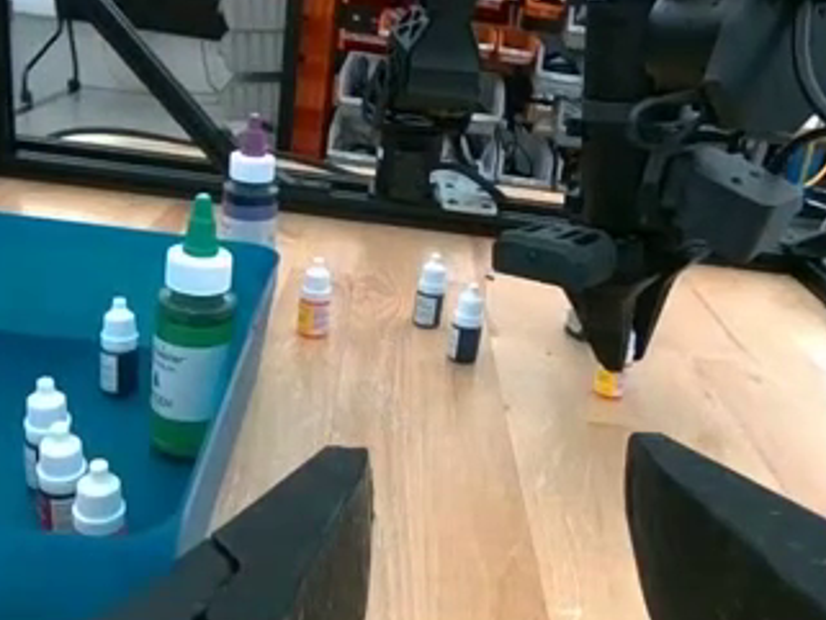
I'm about to grab the taller green bottle near (x=196, y=294). How wide is it? In cm, please. No need to be exact. 3 centimeters.
How long would the taller green bottle near (x=196, y=294) be if I held it up to a ruler? In cm, please. No need to be exact. 11 centimeters.
Calculate the distance from the small white-capped bottle near (x=99, y=497) to the taller green bottle near (x=196, y=294). In cm, please. No need to be exact. 10 centimeters.
The taller green bottle near (x=196, y=294) — depth? In cm, please. No need to be exact. 34 centimeters.
